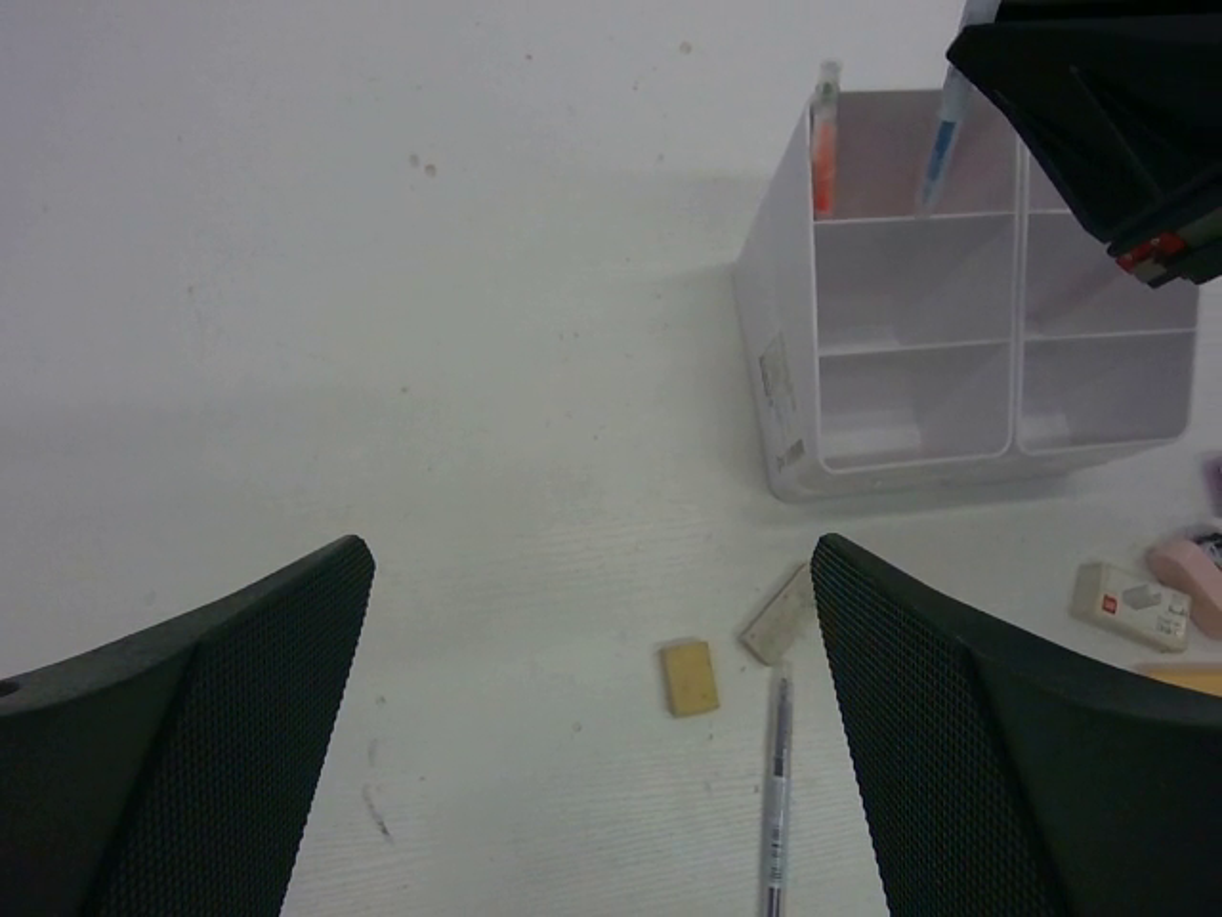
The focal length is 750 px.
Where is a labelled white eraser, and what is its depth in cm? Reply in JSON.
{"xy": [1131, 600], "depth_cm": 38.5}
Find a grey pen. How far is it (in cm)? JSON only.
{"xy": [776, 803], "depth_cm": 35.2}
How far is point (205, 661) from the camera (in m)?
0.091
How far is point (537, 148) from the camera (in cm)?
43.0
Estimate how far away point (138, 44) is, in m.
0.418
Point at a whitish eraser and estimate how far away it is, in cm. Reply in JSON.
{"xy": [778, 614], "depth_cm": 36.7}
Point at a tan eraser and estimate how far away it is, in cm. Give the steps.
Location: (690, 679)
Opposite edges: (682, 641), (695, 714)
Size in the image = sqrt((695 - 682)^2 + (714 - 641)^2) = 74 px
Physical size: about 3.4 cm
Distance = focal length * physical size / size in the image = 750 * 3.4 / 74 = 34.5 cm
